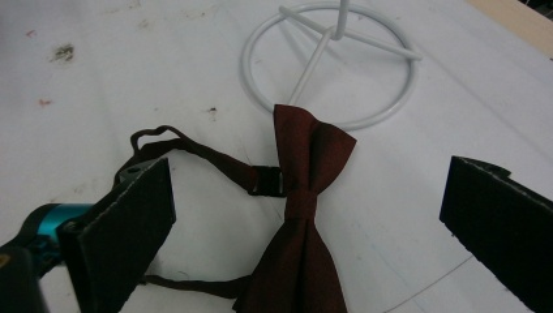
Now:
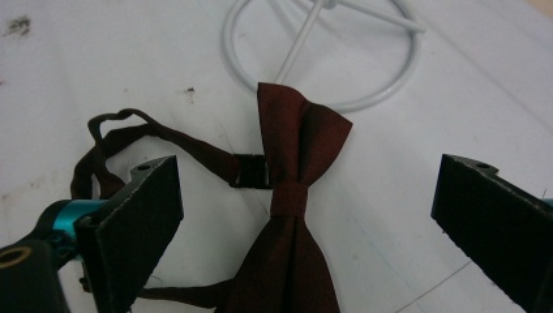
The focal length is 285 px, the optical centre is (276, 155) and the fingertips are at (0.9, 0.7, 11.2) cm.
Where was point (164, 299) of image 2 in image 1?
[193, 290]
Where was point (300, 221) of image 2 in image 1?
[311, 223]
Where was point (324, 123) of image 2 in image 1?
[331, 139]
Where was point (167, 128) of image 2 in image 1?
[195, 142]
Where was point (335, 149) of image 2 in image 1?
[341, 162]
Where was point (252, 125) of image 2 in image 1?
[268, 141]
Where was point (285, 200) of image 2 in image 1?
[297, 205]
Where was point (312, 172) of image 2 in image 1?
[321, 182]
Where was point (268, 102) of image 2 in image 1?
[282, 121]
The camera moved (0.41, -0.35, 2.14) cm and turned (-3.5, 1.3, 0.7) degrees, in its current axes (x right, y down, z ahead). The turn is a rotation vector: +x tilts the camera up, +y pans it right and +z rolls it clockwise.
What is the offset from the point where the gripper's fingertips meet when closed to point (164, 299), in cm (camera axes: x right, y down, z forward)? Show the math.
Same point in image 1: (193, 290)
Lens distortion: small
Corrected for the turn = (193, 290) rotated by (3.5, -1.3, -0.7) degrees = (190, 271)
Shift in y = 271 - 299 = -28 px
Pixels from centre = 271 - 155 = 116 px
Depth = (focal length * move down - pixels from centre * move ahead) / shift = (285 * (-0.35) - 116 * 2.14) / (-28) = (-99.75 - 248.24) / (-28) = -347.99 / (-28) = 12.4 cm
Right of the camera = (x - centre x) * depth / focal length = (164 - 276) * 12.4 / 285 = -4.9 cm
Down from the camera = (y - centre y) * depth / focal length = (299 - 155) * 12.4 / 285 = 6.3 cm
From the fingertips = (right, down, depth) - fingertips = (-4.9, 6.3, 12.4) - (0.9, 0.7, 11.2) = (-5.8, 5.6, 1.2) cm
Between the fingers? no
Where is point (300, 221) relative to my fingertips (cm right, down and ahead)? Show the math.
Same point in image 1: (311, 223)
Lens distortion: small
Corrected for the turn = (311, 223) rotated by (3.5, -1.3, -0.7) degrees = (305, 204)
Shift in y = 204 - 221 = -17 px
Pixels from centre = 204 - 155 = 49 px
Depth = (focal length * move down - pixels from centre * move ahead) / shift = (285 * (-0.35) - 49 * 2.14) / (-17) = (-99.75 - 104.86) / (-17) = -204.61 / (-17) = 12.0 cm
Right of the camera = (x - centre x) * depth / focal length = (300 - 276) * 12.0 / 285 = 1.0 cm
Down from the camera = (y - centre y) * depth / focal length = (221 - 155) * 12.0 / 285 = 2.8 cm
From the fingertips = (right, down, depth) - fingertips = (1.0, 2.8, 12.0) - (0.9, 0.7, 11.2) = (0.1, 2.1, 0.8) cm
Between the fingers? no
